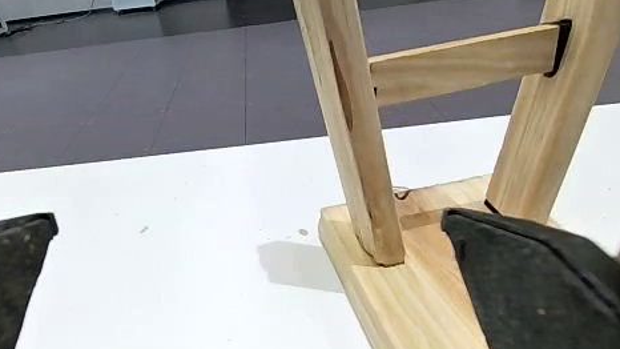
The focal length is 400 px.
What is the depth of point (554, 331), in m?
0.063
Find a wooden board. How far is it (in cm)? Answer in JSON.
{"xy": [411, 307], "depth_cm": 22.5}
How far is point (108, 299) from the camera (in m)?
0.290
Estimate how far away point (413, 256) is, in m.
0.260
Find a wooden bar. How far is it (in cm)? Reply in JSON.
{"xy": [442, 69], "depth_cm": 21.7}
